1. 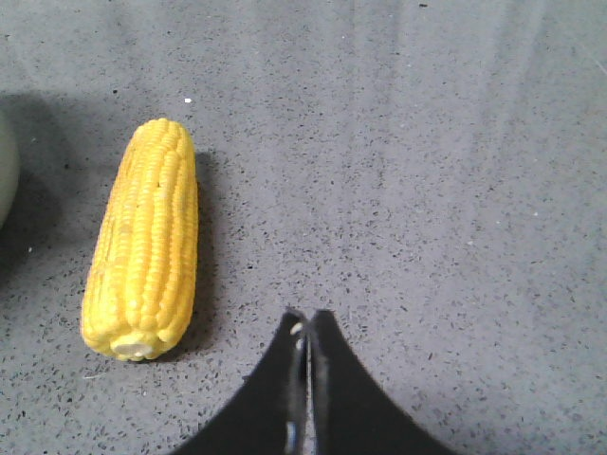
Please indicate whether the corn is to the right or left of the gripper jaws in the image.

left

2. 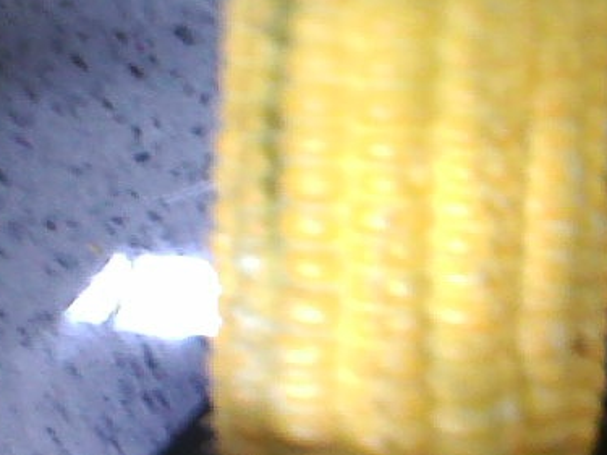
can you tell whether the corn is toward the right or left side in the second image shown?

right

